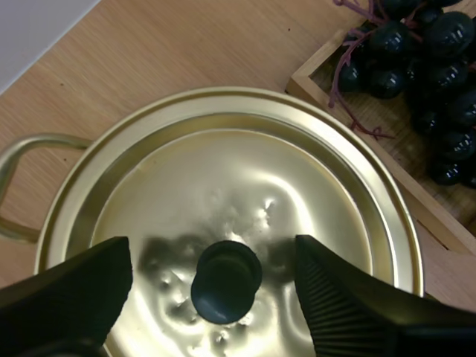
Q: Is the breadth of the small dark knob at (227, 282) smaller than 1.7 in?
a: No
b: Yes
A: b
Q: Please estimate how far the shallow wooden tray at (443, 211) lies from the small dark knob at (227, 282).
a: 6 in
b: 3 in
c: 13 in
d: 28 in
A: a
